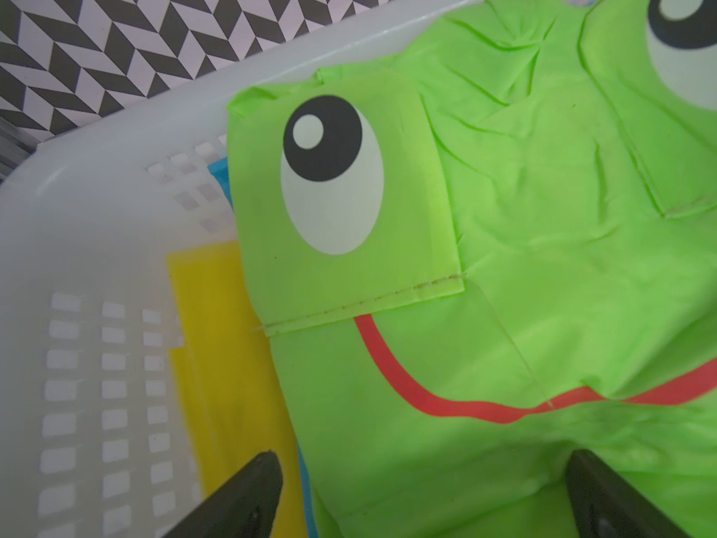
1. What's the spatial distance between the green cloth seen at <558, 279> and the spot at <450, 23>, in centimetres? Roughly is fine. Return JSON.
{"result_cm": 11}
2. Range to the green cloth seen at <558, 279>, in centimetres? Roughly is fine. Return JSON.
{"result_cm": 9}
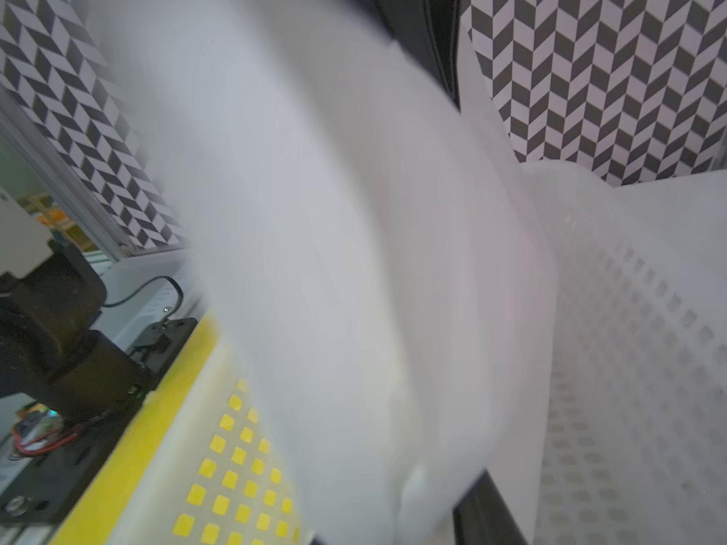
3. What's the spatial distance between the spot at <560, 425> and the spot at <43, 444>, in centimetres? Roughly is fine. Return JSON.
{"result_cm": 42}
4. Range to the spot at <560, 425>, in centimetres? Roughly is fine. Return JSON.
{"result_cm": 19}
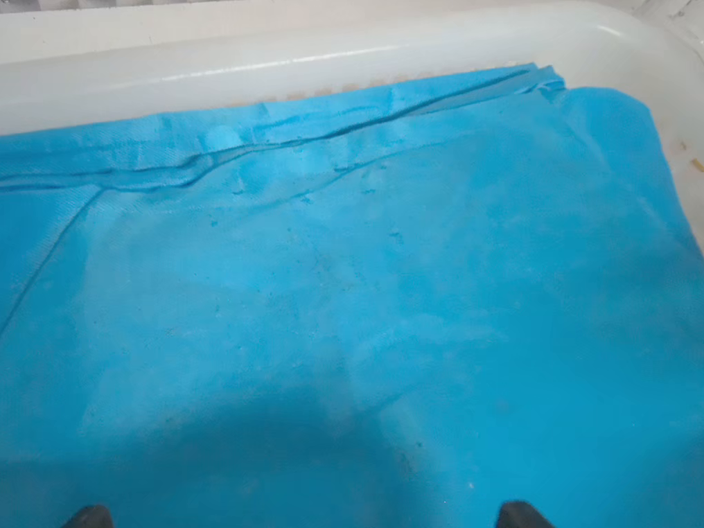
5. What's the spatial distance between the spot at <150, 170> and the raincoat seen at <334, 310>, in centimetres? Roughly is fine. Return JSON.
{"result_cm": 7}
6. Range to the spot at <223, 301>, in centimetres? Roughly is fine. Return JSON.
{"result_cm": 13}
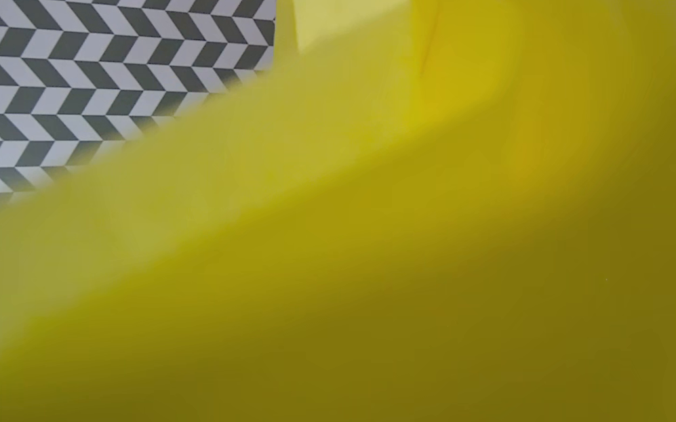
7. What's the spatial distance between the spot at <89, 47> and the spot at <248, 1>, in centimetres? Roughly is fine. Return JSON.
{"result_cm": 20}
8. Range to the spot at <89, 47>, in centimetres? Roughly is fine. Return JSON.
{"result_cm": 56}
